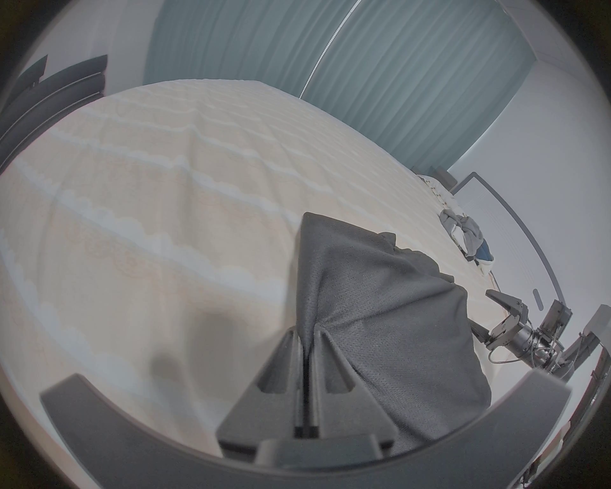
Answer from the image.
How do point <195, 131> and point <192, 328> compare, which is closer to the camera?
point <192, 328>
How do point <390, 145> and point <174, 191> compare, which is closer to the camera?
point <174, 191>
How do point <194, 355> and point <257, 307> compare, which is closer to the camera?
point <194, 355>
